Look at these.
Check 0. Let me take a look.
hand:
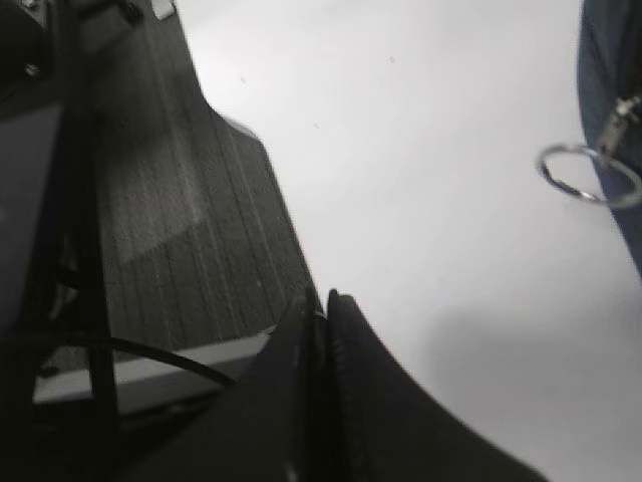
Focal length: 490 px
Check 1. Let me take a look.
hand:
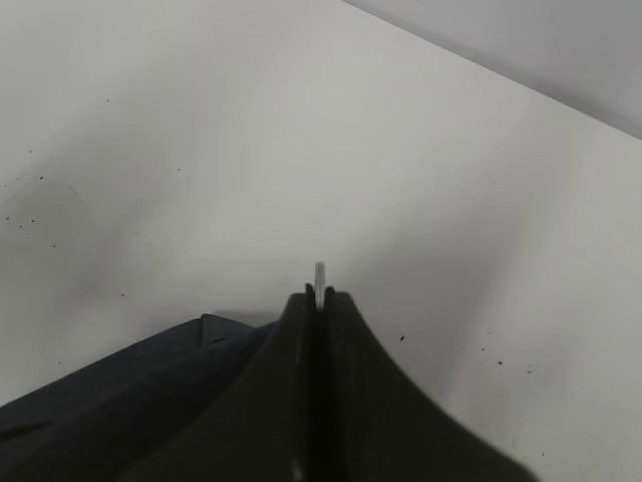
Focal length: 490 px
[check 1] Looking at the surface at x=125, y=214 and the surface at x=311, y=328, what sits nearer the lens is the surface at x=311, y=328.
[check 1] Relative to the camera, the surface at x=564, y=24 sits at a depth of 311 mm.
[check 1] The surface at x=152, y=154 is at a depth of 312 mm.
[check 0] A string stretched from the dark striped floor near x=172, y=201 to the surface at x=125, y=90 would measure 484 mm.
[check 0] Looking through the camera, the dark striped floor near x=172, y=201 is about 1266 mm away.
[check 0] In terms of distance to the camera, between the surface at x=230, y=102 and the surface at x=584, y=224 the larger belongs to the surface at x=230, y=102.
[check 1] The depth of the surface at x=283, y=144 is 313 mm.
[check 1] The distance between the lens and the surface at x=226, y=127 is 319 mm.
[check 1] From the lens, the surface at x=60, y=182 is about 307 mm away.
